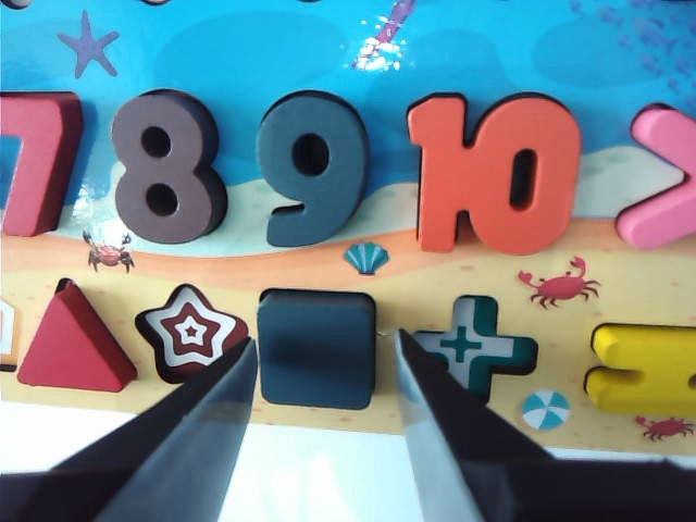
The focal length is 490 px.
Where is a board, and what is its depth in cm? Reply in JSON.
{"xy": [325, 53], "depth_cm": 12.6}
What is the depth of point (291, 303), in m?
0.141
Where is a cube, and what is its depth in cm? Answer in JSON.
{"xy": [317, 348], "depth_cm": 14.5}
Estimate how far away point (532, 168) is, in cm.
12.5
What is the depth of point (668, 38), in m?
0.114
